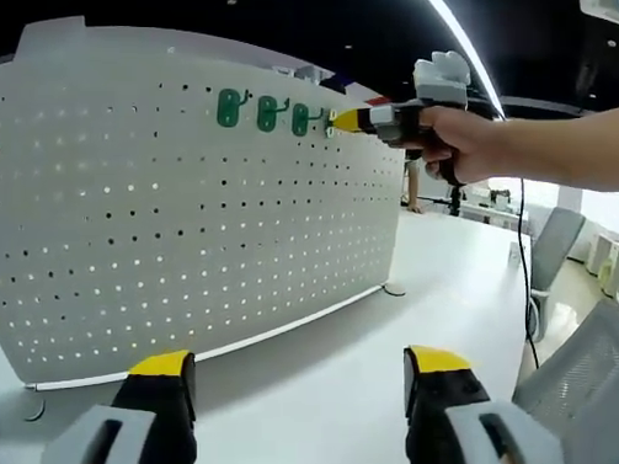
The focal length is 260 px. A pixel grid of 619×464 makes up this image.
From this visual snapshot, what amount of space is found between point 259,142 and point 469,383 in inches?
11.75

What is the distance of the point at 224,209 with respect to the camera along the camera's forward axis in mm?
283

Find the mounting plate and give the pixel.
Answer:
(147, 214)

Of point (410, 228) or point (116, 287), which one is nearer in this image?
point (116, 287)

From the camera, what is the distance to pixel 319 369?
315 millimetres

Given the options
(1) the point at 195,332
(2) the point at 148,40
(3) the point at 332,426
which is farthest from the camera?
(2) the point at 148,40

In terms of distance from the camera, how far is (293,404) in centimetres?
25.3

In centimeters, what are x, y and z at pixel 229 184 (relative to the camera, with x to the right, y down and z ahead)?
(-9.0, -5.4, 28.0)

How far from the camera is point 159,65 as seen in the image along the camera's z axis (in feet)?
0.618

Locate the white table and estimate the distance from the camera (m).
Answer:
(393, 325), 0.426 m

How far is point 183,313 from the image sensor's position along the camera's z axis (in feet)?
0.901

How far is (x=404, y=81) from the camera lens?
3736 millimetres

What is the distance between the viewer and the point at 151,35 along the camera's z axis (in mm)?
1730

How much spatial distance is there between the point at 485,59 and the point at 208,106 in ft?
13.916

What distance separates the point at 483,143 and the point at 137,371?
32.8cm

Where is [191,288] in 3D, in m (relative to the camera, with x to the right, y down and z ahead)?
(-0.137, 0.066, 0.276)

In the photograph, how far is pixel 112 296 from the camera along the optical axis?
211 mm

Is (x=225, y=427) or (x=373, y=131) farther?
(x=373, y=131)
